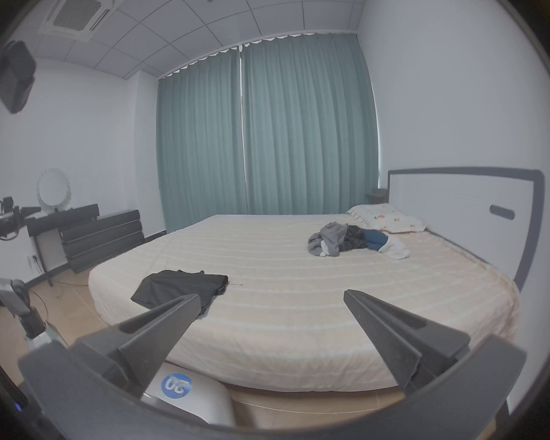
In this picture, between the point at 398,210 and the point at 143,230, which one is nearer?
the point at 398,210

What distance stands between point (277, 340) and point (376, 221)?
0.999 meters

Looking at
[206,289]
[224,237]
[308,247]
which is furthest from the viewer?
[224,237]

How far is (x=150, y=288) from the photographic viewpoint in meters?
0.459

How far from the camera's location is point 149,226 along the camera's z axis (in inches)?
84.27

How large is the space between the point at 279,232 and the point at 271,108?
5.239 ft

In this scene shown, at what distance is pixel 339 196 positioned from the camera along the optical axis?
6.135ft

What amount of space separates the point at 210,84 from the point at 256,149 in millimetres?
1305

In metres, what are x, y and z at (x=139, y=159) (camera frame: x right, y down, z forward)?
(-2.104, -0.934, 1.875)

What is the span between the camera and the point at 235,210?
214.5 cm

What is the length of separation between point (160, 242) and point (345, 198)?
196.6 centimetres

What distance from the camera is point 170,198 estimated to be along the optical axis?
2.333 m

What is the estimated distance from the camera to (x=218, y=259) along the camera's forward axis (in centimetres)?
74.7

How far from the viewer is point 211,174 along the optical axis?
208.9 centimetres

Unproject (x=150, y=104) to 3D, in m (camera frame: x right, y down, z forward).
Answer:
(-2.106, -1.964, 1.829)

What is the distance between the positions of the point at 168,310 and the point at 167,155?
9.632 feet

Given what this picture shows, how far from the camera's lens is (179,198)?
229.4cm

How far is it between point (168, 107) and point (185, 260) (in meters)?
2.759

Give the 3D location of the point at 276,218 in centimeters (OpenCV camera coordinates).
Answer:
(1.3, -1.3, 155.8)

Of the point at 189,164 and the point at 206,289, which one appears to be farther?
the point at 189,164

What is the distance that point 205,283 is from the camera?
20.92 inches

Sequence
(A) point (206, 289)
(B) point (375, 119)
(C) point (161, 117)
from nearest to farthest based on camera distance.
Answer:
1. (A) point (206, 289)
2. (B) point (375, 119)
3. (C) point (161, 117)
